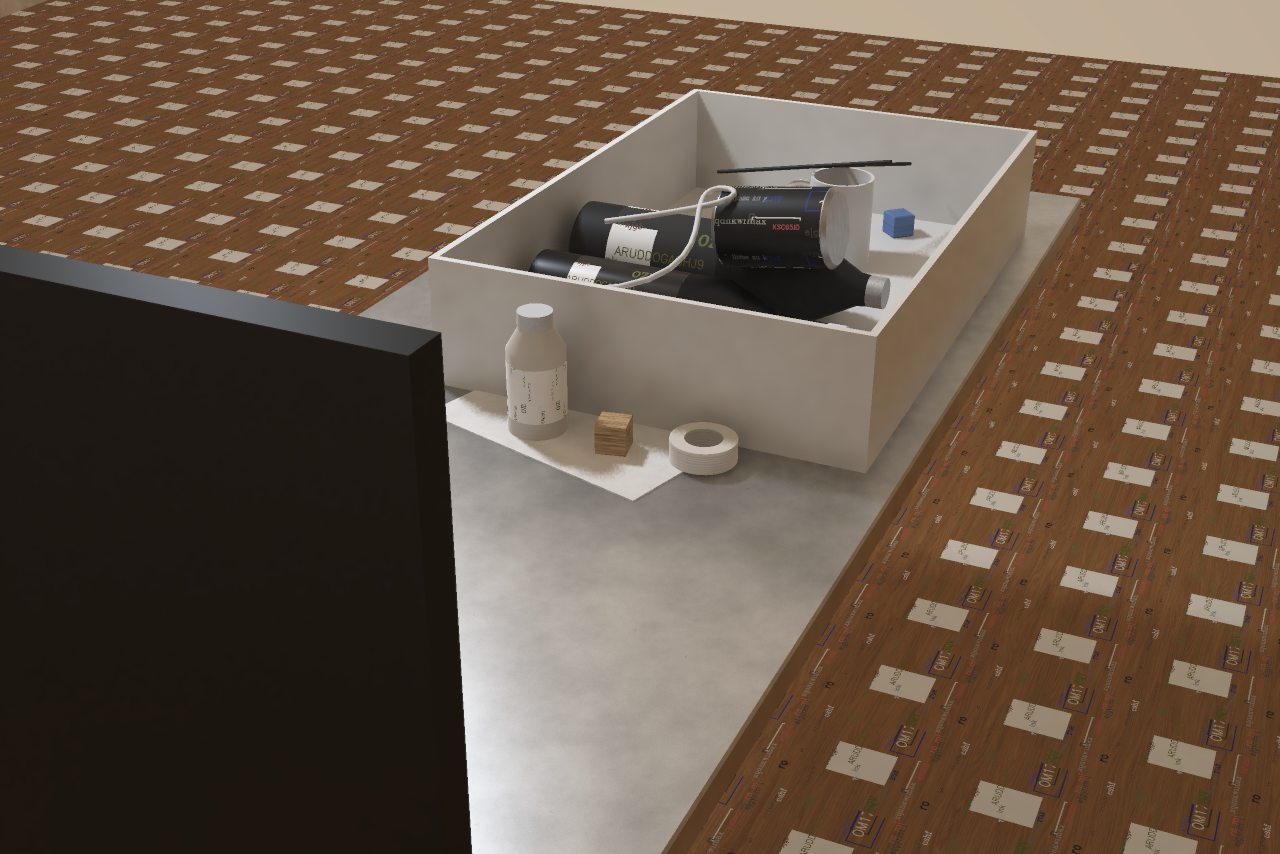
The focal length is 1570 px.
How far off is the cube at pixel (613, 434) from whoever took this picture?
(A) 0.72m (B) 2.27m (C) 0.40m (D) 1.28m
D

Could you estimate how much farther the spot at (579, 339) is from the camera than the spot at (312, 474)?
(A) 1.31m (B) 0.79m (C) 0.28m (D) 0.47m
B

what's the real distance the cube at pixel (613, 434) to the bottle at pixel (536, 376)
(A) 0.08m (B) 0.65m (C) 0.16m (D) 0.32m
A

What depth does the camera see the bottle at pixel (536, 376) at?
(A) 1.28m (B) 4.22m (C) 2.32m (D) 0.71m
A

Estimate the camera's range to the spot at (224, 584).
(A) 0.33m (B) 0.58m (C) 1.80m (D) 1.02m
B

Checking: how far is the spot at (989, 199) from the spot at (977, 211)?
(A) 0.10m (B) 0.03m (C) 0.05m
C

